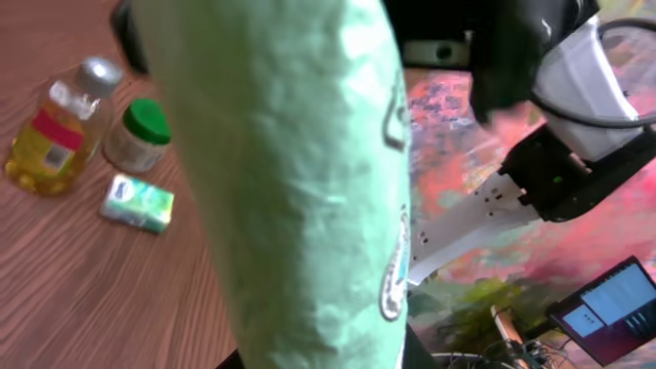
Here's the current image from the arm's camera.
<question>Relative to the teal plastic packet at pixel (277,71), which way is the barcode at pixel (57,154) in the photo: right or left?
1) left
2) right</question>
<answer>1</answer>
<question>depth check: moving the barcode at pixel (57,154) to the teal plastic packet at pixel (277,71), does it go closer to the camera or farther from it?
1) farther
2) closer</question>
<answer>2</answer>
